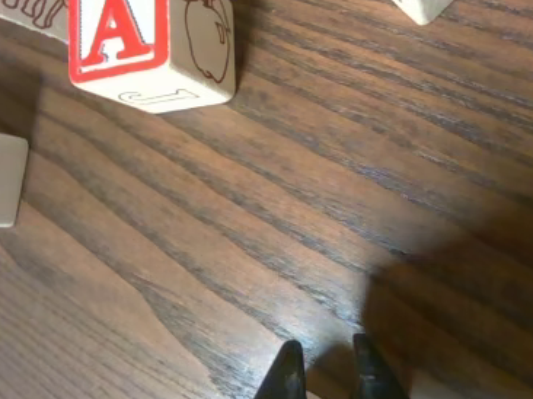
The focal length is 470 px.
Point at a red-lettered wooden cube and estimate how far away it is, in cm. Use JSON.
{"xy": [152, 25], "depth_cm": 10.5}
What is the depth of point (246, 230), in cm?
12.8
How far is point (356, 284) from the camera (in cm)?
11.7
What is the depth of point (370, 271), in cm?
11.6
